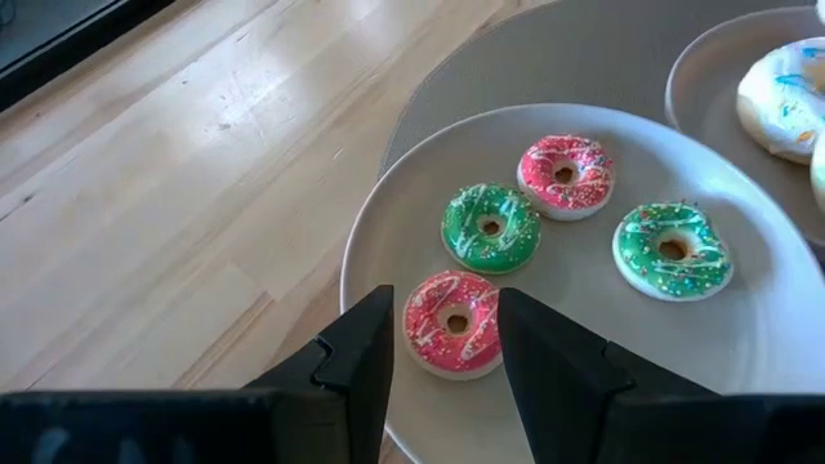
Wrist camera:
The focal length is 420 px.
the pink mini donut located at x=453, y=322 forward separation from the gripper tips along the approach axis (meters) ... 0.077
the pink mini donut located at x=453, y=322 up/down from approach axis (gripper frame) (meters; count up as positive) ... -0.051
